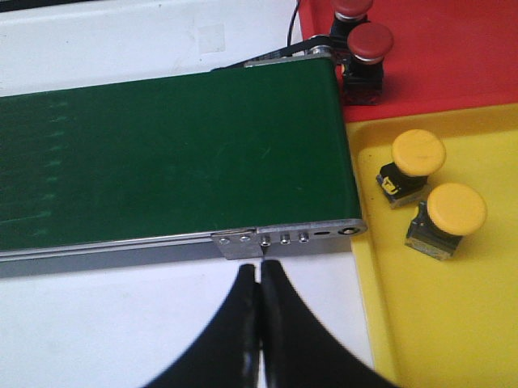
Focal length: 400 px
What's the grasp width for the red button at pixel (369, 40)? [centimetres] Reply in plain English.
3.7 centimetres or so.
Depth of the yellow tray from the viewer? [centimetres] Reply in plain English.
Maybe 31.5 centimetres.
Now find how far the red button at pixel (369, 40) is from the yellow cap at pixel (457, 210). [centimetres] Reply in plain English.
That's roughly 15.9 centimetres.
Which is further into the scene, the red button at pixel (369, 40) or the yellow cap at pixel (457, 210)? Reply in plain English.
Probably the red button.
